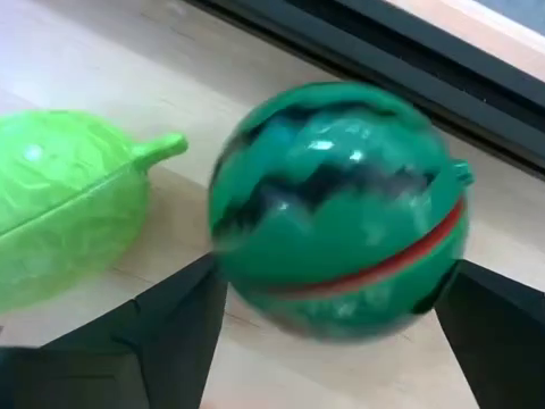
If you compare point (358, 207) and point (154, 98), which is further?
point (154, 98)

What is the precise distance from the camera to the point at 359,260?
74mm

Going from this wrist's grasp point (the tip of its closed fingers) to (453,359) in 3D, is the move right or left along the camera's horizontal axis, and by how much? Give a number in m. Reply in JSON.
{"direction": "right", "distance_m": 0.043}

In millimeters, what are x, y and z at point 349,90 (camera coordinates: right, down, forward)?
(17, -25, 81)

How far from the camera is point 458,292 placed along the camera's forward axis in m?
0.088

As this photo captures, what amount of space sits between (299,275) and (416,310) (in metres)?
0.029

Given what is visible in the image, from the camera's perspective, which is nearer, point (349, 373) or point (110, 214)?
point (110, 214)

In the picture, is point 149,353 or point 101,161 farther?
point 101,161

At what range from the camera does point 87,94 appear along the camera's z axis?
0.129 metres

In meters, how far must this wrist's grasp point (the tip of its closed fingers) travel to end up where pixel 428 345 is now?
0.049

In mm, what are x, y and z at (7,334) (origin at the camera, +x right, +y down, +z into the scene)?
(-92, 45, 135)

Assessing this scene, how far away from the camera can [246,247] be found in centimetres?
8.0

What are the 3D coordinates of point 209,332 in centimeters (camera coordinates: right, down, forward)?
(-1.5, 3.0, 9.0)

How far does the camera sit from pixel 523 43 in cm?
11.6

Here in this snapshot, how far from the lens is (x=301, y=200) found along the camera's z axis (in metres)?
0.074

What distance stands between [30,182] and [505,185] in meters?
0.138

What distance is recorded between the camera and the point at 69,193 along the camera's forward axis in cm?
9.1

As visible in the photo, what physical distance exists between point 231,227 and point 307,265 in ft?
0.061

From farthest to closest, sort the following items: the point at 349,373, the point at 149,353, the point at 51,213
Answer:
the point at 349,373 > the point at 51,213 > the point at 149,353

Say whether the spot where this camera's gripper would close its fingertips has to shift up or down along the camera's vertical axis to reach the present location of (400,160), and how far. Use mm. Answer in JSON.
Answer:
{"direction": "up", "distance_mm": 27}

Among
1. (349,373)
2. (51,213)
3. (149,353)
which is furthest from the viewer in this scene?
(349,373)

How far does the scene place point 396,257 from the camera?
0.074 meters

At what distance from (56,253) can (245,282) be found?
48 millimetres

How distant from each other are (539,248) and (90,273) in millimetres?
142

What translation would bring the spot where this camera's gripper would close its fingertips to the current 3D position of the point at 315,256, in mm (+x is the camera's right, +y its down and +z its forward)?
(-11, -8, -33)

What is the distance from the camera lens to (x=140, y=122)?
0.419ft

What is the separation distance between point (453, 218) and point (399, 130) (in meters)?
0.023
